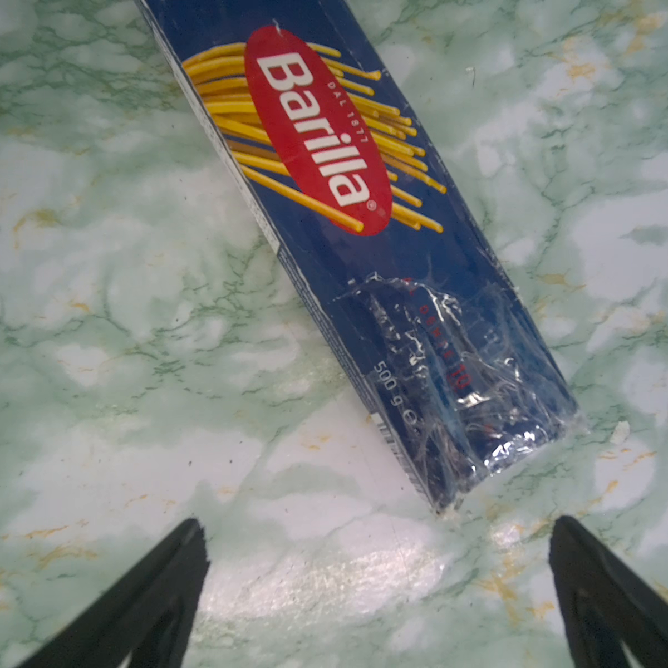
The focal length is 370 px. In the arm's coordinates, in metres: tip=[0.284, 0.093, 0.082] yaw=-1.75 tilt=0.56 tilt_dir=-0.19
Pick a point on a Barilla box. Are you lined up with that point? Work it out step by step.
Barilla box: at (308, 117)
Spot straight below the gripper: (372, 462)
Error right in the image ≈ -0.022 m
Error up in the image ≈ 0.121 m
Image right, in the arm's axes = (cos(yaw), sin(yaw)) = (cos(-1.75), sin(-1.75)) = (-0.178, -0.984)
Image up, in the arm's axes = (-sin(yaw), cos(yaw)) = (0.984, -0.178)
Move = error right × image right + error up × image up = -0.022 × (-0.178, -0.984) + 0.121 × (0.984, -0.178) = (0.123, 0.000) m
Goal = tip + move = (0.284, 0.093) + (0.123, 0.000) = (0.407, 0.093) m
Distance to move = √(0.123² + 0.000²) = 0.123 m
Lined up (within 0.02 m)? 0.123 ≥ 0.02, so no
